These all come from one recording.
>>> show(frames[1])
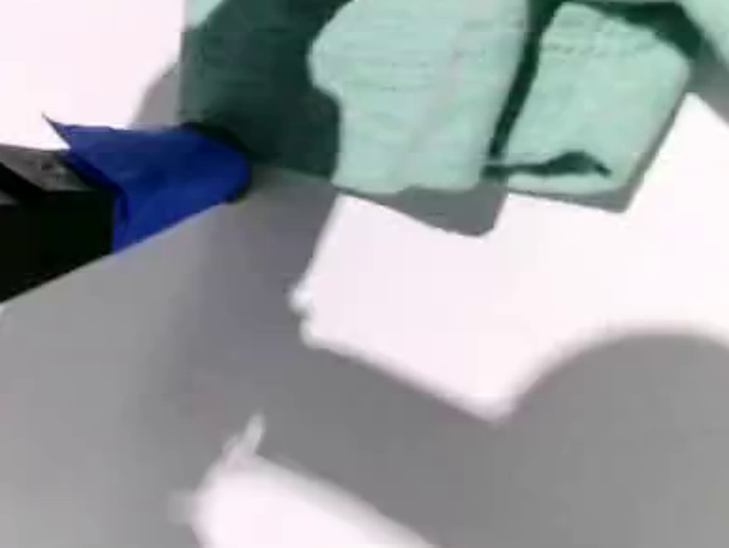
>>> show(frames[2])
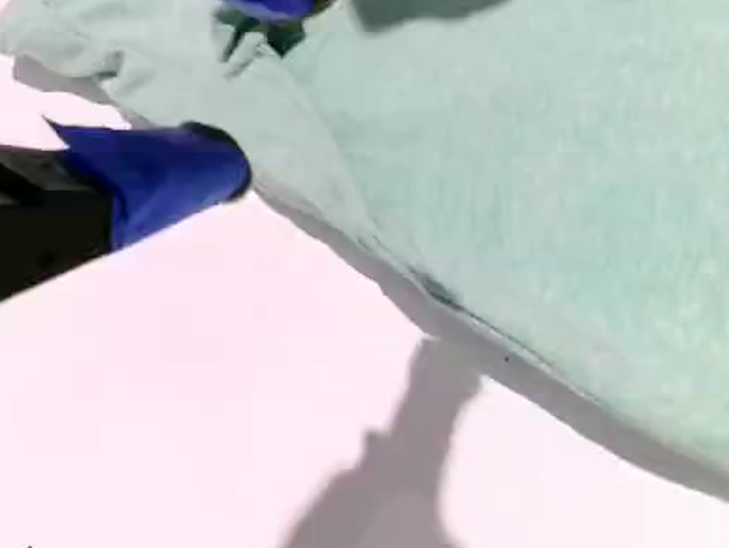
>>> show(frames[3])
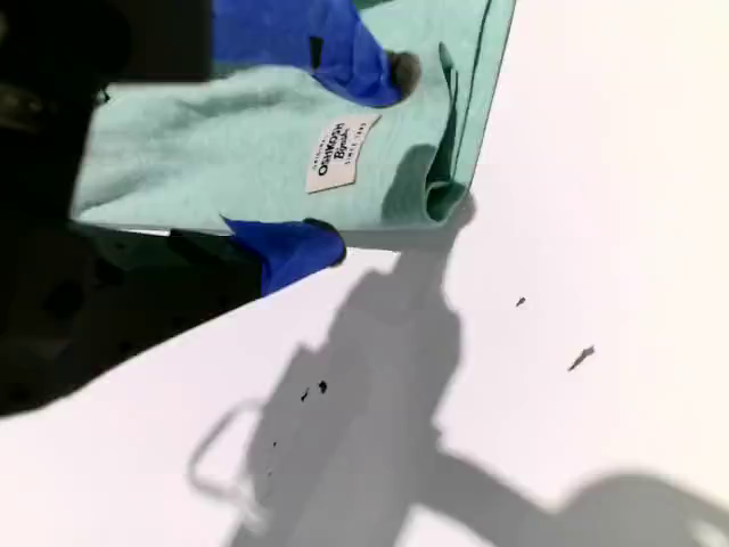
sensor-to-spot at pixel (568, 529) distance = 11.1 cm.
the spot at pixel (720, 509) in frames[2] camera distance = 14.7 cm.
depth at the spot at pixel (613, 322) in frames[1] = 9.2 cm.
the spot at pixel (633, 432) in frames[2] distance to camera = 15.7 cm.
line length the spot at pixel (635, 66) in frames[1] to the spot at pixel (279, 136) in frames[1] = 4.8 cm.
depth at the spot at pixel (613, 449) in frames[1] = 9.2 cm.
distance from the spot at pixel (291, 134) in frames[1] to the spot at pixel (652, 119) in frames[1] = 4.8 cm.
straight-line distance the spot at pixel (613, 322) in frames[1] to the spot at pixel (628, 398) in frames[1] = 0.9 cm.
